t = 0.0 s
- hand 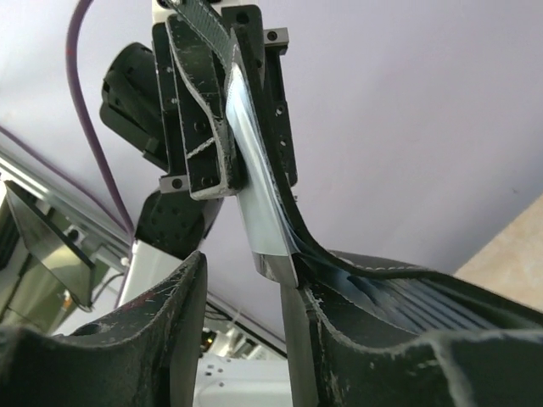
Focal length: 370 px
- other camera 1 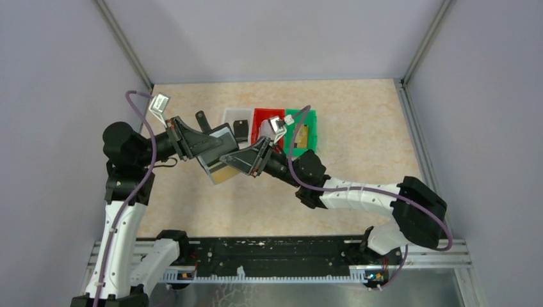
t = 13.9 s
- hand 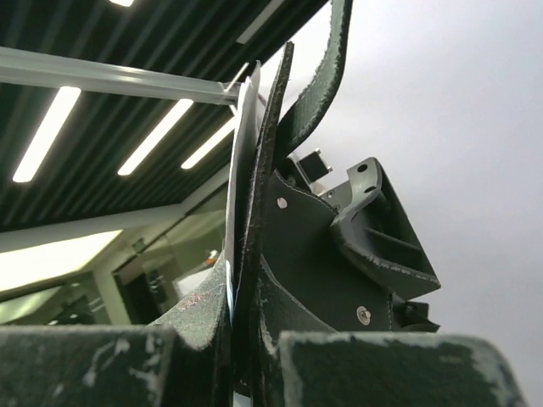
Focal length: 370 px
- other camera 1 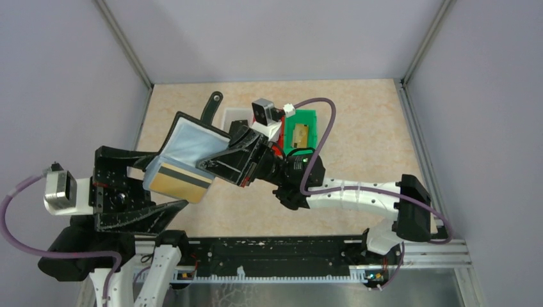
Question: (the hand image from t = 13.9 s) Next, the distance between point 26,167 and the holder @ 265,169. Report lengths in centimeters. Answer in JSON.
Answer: {"result_cm": 311.7}

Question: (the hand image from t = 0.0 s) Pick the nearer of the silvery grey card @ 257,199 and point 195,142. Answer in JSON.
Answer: {"result": "silvery grey card @ 257,199"}

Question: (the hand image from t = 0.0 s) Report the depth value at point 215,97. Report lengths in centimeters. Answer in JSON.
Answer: {"result_cm": 15.9}

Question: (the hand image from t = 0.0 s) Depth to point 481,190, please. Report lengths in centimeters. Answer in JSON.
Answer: {"result_cm": 61.7}

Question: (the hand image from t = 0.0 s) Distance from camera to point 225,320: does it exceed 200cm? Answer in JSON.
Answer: {"result": false}

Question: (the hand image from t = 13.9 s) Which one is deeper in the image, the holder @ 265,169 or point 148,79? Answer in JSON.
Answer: {"result": "point 148,79"}

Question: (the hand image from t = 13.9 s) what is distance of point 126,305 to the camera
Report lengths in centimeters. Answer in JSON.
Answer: {"result_cm": 485.4}

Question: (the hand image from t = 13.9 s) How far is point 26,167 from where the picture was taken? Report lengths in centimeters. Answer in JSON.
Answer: {"result_cm": 262.5}

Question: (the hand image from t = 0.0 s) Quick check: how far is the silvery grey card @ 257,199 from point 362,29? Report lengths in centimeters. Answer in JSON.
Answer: {"result_cm": 52.9}

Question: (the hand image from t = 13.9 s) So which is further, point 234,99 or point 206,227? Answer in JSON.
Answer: {"result": "point 206,227"}

